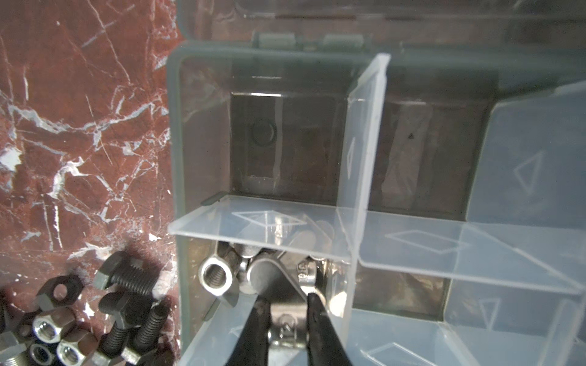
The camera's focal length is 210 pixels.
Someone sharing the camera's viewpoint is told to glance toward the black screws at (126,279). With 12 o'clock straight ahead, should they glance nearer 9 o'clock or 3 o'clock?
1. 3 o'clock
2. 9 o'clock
2.
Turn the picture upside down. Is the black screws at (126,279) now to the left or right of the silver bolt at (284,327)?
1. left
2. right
2.
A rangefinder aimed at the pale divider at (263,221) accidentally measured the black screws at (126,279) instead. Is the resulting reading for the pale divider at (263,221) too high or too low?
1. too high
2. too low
1.
